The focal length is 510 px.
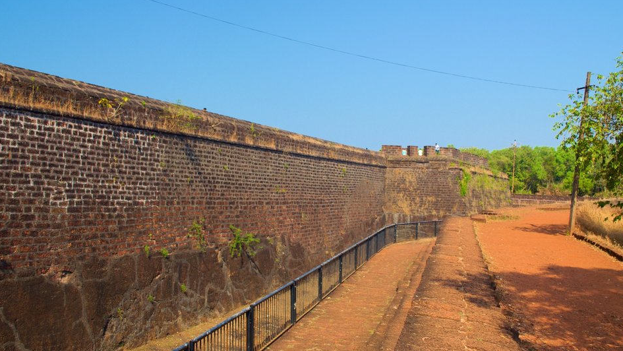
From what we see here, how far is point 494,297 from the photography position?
25.8 feet

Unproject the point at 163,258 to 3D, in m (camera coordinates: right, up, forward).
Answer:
(-2.96, -1.65, 10.12)

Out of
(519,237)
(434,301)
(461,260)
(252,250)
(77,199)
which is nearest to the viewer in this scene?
(434,301)

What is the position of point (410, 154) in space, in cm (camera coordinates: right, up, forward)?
(480, 101, 2453)

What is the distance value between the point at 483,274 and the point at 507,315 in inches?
105

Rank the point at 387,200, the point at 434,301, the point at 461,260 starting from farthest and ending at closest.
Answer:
the point at 387,200 → the point at 461,260 → the point at 434,301

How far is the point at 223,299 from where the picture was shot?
38.7 feet

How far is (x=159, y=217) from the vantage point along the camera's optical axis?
10.2m

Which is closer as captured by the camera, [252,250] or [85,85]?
[85,85]

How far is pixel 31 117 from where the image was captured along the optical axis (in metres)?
7.80

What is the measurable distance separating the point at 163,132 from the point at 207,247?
2.78m

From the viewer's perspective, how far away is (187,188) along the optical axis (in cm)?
1102

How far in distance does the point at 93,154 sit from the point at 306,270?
872 centimetres

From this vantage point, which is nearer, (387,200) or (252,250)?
(252,250)

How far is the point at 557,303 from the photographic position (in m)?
7.91

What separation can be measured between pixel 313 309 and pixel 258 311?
8.92 feet

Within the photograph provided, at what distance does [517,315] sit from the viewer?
6.96 metres

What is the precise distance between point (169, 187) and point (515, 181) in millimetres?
57557

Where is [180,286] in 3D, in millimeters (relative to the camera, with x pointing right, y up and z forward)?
(-2705, -2278, 10465)

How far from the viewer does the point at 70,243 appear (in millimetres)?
8197

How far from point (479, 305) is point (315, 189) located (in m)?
10.2

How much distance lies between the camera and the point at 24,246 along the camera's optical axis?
24.5ft

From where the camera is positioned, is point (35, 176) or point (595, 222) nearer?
point (35, 176)
